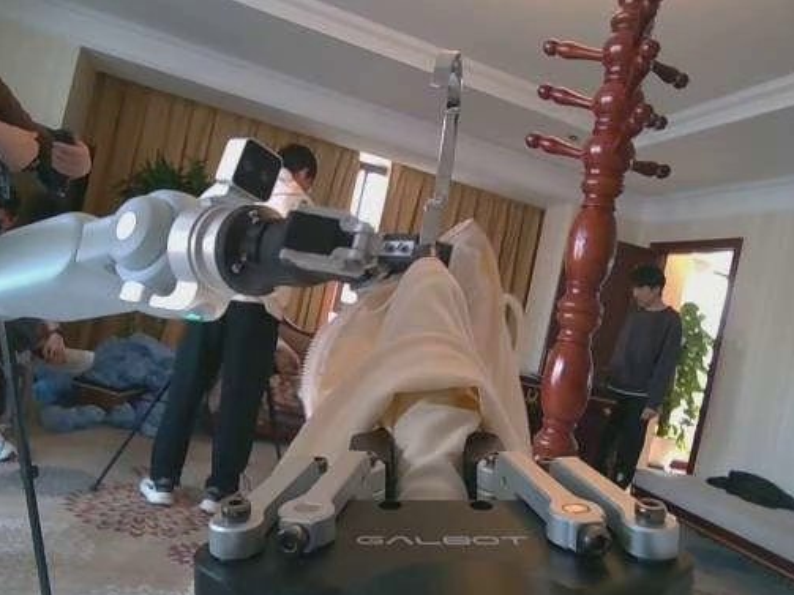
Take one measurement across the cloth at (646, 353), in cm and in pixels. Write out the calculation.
Actual span ≈ 52.6 cm
Endpoints: (633, 394), (661, 310)
Span in the image = √((661 - 633)² + (394 - 310)²) = 89 px
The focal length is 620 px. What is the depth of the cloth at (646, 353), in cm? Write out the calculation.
Depth = focal length · actual span / span in the image = 620 · 52.6 / 89 = 366.4 cm
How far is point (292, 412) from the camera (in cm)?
387.1
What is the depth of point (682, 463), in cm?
469.4
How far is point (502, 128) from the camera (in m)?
4.508
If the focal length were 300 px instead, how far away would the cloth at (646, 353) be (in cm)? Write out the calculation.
Depth = focal length · actual span / span in the image = 300 · 52.6 / 89 = 177.3 cm
